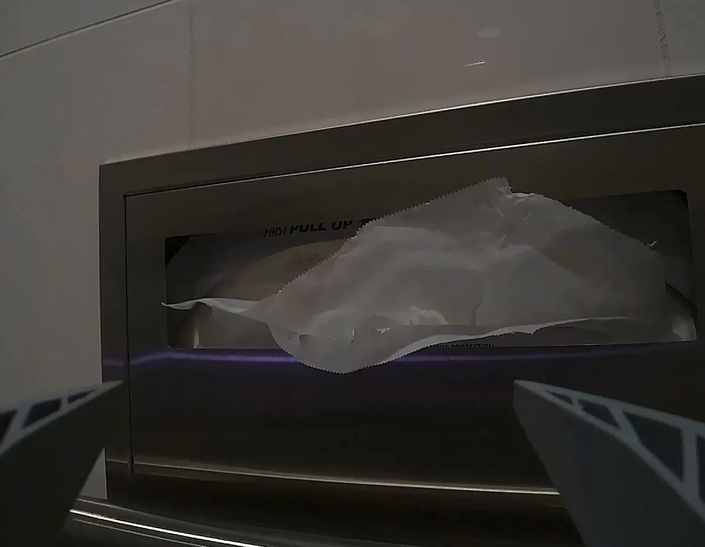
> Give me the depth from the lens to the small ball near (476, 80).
small ball not found
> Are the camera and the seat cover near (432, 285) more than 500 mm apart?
no
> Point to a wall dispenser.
(439, 140)
